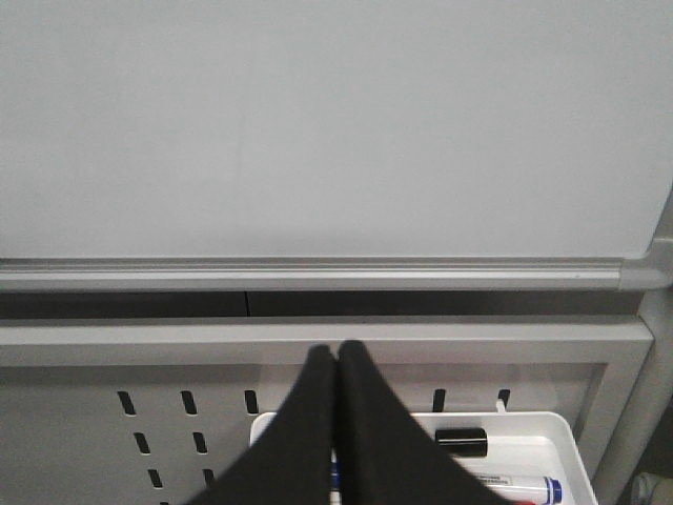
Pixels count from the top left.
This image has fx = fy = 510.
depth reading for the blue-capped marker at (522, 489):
36 centimeters
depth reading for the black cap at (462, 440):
38 centimeters
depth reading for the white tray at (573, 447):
37 centimeters
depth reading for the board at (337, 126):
30 centimeters
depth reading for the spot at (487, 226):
33 centimeters
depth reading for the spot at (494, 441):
39 centimeters
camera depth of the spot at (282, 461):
7 centimeters
